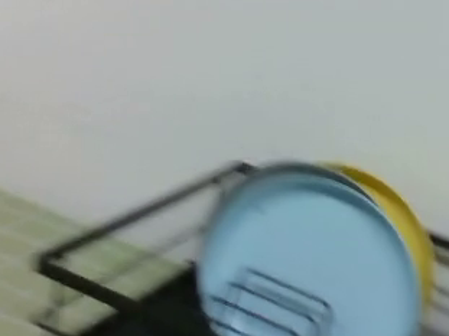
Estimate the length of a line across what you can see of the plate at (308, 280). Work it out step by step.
Real size ≈ 19.1 cm
Edge pixels: (210, 223), (419, 318)
Apparent size = √((419 − 210)² + (318 − 223)²) = 230 px
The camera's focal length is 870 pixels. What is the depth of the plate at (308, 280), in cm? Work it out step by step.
Depth = focal length × real size ÷ apparent size = 870 × 19.1 ÷ 230 = 72.2 cm
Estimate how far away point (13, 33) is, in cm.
94.1
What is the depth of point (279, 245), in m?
0.720
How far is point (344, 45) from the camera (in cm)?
78.0
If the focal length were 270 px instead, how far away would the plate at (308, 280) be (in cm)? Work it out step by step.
Depth = focal length × real size ÷ apparent size = 270 × 19.1 ÷ 230 = 22.4 cm
